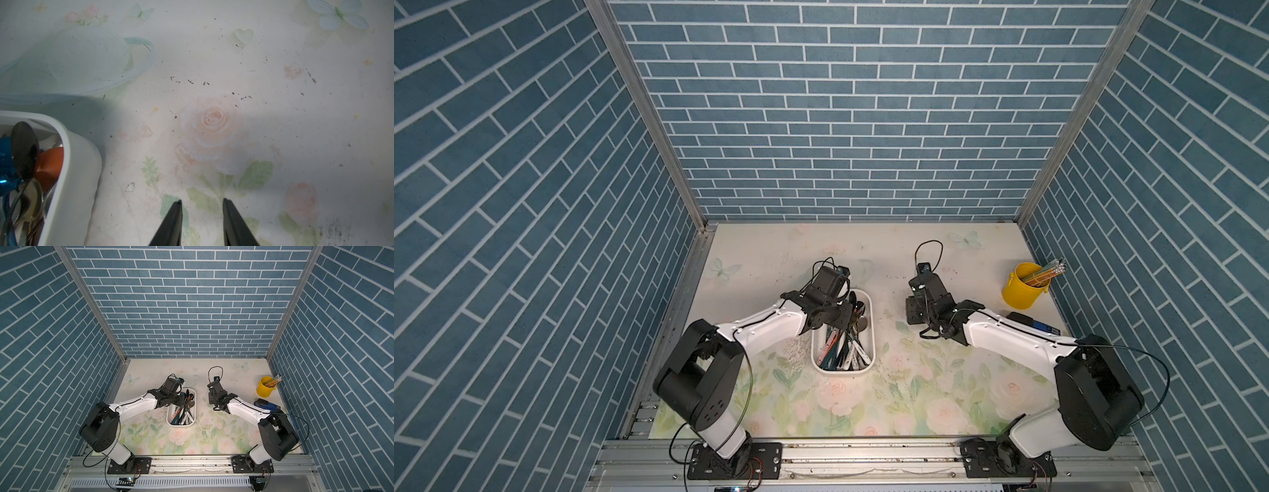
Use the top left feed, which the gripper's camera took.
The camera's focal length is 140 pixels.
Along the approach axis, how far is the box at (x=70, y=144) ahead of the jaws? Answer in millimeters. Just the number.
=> 45
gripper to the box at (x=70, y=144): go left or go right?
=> left
